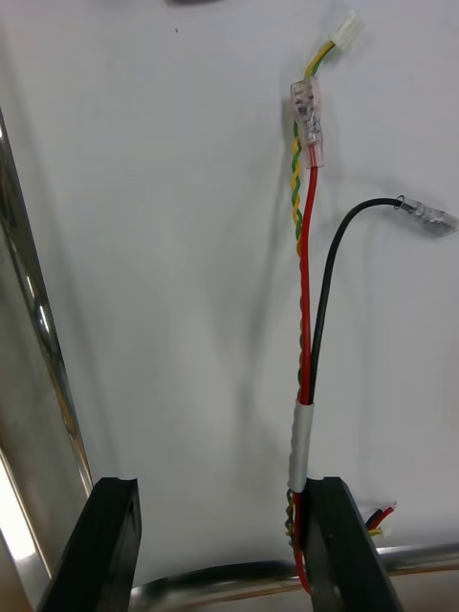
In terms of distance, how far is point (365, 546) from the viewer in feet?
0.260

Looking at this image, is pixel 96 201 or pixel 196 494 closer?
pixel 96 201

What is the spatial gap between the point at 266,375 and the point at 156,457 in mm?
55

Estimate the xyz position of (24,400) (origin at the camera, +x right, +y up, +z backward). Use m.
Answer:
(-0.061, -0.029, -0.116)

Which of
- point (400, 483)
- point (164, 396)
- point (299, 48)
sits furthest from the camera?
point (400, 483)

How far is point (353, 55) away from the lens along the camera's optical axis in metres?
0.105

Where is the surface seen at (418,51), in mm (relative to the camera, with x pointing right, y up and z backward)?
(56, 72, -105)

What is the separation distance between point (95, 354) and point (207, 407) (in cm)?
4.5

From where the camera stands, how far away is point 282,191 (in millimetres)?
116

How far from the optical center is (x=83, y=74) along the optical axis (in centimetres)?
10.3

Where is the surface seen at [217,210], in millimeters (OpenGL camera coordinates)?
(-1, 29, -117)

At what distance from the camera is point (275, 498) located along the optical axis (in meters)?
0.158

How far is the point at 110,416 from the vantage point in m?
0.140

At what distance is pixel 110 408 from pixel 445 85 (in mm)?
150

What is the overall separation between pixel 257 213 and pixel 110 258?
0.160ft

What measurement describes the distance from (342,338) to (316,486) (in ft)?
0.179

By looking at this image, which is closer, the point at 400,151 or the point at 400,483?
the point at 400,151

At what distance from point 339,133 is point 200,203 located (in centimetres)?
4.6

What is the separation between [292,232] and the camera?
12.1 cm

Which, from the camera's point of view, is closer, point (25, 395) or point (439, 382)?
point (25, 395)

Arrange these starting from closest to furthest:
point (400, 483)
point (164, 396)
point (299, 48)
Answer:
point (299, 48) → point (164, 396) → point (400, 483)

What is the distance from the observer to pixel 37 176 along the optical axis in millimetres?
111

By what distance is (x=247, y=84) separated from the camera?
0.347ft
